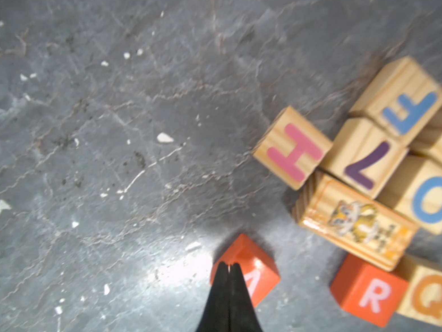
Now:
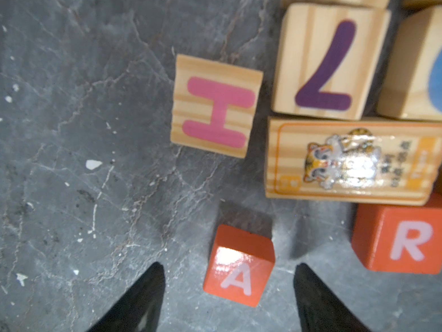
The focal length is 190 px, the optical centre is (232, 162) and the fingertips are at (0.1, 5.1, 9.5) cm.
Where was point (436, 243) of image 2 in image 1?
[389, 303]
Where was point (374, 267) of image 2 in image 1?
[346, 307]
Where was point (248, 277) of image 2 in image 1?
[255, 284]
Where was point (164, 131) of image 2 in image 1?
[238, 143]
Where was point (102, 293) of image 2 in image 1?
[88, 256]
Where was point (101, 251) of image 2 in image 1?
[118, 214]
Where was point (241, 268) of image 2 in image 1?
[253, 274]
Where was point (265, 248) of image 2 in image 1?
[273, 266]
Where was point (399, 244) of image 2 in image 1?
[368, 295]
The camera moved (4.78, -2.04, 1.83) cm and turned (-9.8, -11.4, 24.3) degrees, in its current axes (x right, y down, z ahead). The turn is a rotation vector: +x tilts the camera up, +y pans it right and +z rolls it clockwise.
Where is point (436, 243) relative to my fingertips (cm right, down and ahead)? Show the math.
Same point in image 1: (389, 303)
Lens distortion: small
Corrected for the turn = (389, 303) rotated by (9.8, 11.4, -24.3) degrees = (496, 192)
Shift in x = 496 - 436 = 60 px
Pixels from centre = 496 - 232 = 264 px
Depth = (focal length · move right - pixels from centre · move ahead) / shift = (190 · 4.78 - 264 · 1.83) / 60 = (908.2 - 483.12) / 60 = 425.08 / 60 = 7.1 cm
Right of the camera ≈ 7.6 cm
Down from the camera ≈ 2.8 cm
From the fingertips = (right, down, depth) - fingertips = (7.6, 2.8, 7.1) - (0.1, 5.1, 9.5) = (7.5, -2.3, -2.4) cm
Between the fingers? no
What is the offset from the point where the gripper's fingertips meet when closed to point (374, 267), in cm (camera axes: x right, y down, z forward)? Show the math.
Same point in image 1: (346, 307)
Lens distortion: small
Corrected for the turn = (346, 307) rotated by (9.8, 11.4, -24.3) degrees = (440, 212)
Shift in x = 440 - 374 = 66 px
Pixels from centre = 440 - 232 = 208 px
Depth = (focal length · move right - pixels from centre · move ahead) / shift = (190 · 4.78 - 208 · 1.83) / 66 = (908.2 - 380.64) / 66 = 527.56 / 66 = 8.0 cm
Right of the camera ≈ 6.0 cm
Down from the camera ≈ 4.1 cm
From the fingertips = (right, down, depth) - fingertips = (6.0, 4.1, 8.0) - (0.1, 5.1, 9.5) = (5.9, -1.0, -1.5) cm
Between the fingers? no
